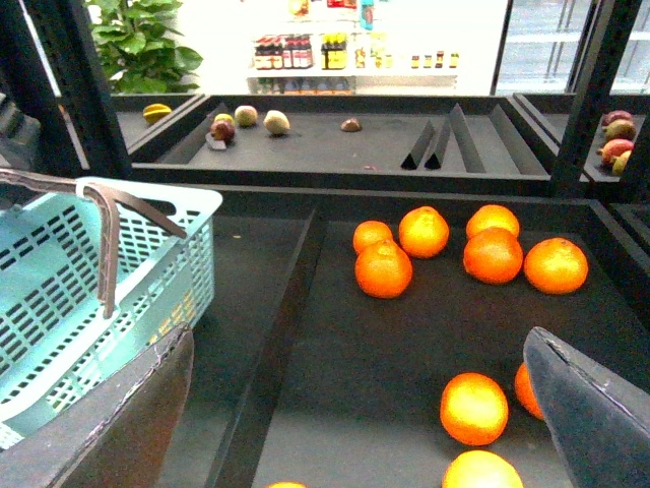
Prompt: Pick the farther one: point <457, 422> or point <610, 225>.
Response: Point <610, 225>.

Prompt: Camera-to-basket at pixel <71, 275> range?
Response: 0.674 meters.

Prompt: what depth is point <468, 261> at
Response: 0.731 meters.

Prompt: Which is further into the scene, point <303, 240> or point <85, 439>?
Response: Point <303, 240>.

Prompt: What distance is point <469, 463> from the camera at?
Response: 0.409 meters.

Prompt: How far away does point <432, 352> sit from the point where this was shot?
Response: 0.618 meters.

